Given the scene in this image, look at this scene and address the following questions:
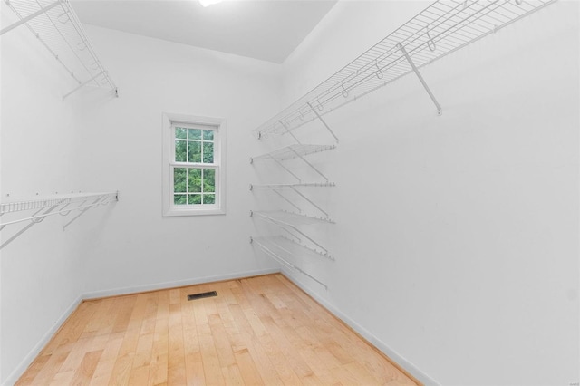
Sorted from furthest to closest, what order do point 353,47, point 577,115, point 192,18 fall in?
1. point 192,18
2. point 353,47
3. point 577,115

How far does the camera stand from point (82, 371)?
1.59m

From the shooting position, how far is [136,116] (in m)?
2.72

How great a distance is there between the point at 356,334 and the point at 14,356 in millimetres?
2149

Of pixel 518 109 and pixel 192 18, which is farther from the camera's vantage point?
pixel 192 18

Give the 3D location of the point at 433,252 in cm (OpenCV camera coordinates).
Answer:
(78, 32, 142)

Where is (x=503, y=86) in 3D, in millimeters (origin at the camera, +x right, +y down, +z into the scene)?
(910, -454, 1107)

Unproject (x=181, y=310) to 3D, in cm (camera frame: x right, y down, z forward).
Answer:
(-99, 107, 237)

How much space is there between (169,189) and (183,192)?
172mm

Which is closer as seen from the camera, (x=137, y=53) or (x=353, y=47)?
(x=353, y=47)

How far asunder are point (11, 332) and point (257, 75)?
123 inches

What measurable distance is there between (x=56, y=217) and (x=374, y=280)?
251 centimetres

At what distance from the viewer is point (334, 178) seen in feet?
7.31

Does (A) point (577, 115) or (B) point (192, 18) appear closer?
(A) point (577, 115)

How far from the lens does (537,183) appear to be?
3.31 ft

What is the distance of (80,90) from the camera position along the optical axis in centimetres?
247

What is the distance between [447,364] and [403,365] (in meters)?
0.31

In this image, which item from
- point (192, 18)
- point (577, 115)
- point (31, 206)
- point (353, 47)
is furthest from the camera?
point (192, 18)

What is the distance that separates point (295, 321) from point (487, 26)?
7.33 feet

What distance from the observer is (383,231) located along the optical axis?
175cm

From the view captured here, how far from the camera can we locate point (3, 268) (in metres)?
1.40

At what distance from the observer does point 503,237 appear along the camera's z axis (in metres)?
1.12

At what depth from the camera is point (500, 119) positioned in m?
1.12
